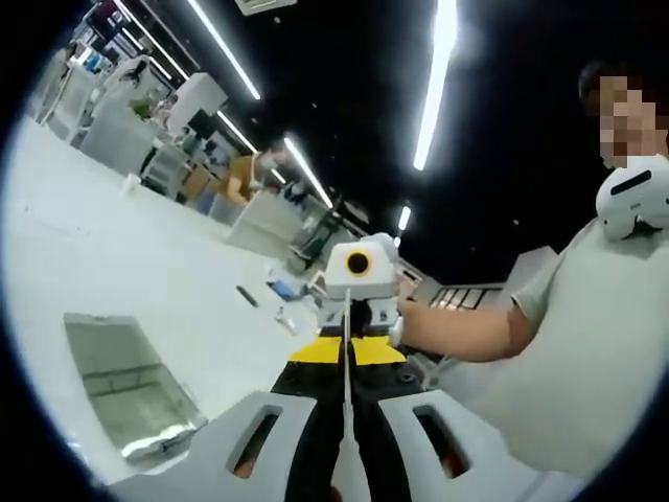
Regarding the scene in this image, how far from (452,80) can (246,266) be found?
2.555m

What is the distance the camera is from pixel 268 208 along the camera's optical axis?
131.7cm

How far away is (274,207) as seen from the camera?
137.5 centimetres

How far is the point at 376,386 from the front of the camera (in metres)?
0.065

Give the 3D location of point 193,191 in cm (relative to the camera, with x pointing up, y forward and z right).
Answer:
(93.6, 335.8, -280.6)

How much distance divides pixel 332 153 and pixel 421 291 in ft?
14.602

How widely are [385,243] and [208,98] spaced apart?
5336 mm

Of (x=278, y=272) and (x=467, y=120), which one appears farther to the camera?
(x=467, y=120)

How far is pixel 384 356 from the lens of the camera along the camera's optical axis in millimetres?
86

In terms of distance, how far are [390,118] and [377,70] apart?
2.588 feet

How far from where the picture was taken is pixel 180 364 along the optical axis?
0.279 metres

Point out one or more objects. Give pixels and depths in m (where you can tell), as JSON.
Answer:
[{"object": "clear plastic rectangular fixture tray", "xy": [130, 387]}, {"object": "ceiling strip lights", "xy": [434, 84], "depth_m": 1.507}, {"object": "light grey T-shirt", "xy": [585, 345]}, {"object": "white counter", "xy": [94, 261]}, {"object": "white headset", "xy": [633, 197]}]

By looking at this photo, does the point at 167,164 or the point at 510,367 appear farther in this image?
the point at 167,164

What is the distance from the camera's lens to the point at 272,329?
0.685 meters

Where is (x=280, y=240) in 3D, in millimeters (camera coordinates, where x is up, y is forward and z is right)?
(18, 1684, -500)

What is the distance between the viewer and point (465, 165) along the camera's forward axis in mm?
2658

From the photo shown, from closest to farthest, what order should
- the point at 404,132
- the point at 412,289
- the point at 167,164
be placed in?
the point at 167,164 < the point at 404,132 < the point at 412,289

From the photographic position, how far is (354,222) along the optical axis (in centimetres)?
580.0
